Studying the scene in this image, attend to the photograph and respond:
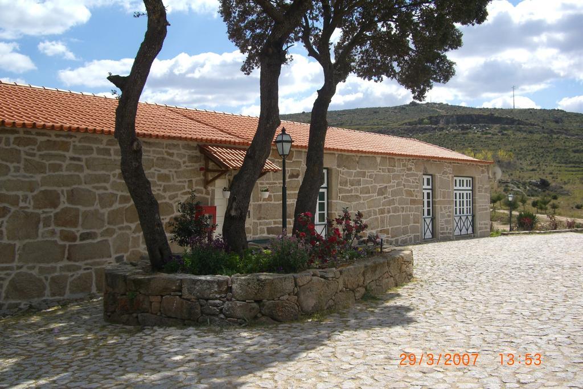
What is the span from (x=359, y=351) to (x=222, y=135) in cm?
678

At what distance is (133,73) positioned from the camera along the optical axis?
643cm

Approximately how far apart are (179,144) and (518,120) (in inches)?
1712

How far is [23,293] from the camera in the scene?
7262mm

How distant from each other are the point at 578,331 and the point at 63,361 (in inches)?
207

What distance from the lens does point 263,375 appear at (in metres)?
4.25

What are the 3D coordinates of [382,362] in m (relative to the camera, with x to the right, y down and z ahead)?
(0.82, 1.51, 4.52)

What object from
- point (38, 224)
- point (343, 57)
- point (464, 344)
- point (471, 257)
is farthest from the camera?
point (471, 257)

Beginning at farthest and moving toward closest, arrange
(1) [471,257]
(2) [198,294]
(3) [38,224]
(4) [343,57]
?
(1) [471,257] > (4) [343,57] > (3) [38,224] > (2) [198,294]

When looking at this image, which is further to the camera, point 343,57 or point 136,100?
point 343,57

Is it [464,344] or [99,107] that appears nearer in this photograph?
[464,344]

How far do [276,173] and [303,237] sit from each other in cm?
412

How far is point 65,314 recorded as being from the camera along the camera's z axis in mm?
6855

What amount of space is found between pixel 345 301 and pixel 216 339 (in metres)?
2.12

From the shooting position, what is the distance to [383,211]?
47.0 feet

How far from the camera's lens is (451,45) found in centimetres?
1087

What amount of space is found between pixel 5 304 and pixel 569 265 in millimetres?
10255

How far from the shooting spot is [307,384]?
403 centimetres

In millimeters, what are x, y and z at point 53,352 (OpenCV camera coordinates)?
(-2405, 1592, 5078)

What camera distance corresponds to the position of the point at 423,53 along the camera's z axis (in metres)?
11.1

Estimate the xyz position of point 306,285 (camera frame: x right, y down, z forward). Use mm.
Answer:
(189, 1139, 6293)

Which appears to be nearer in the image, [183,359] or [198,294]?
[183,359]

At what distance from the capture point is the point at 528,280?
28.2 ft
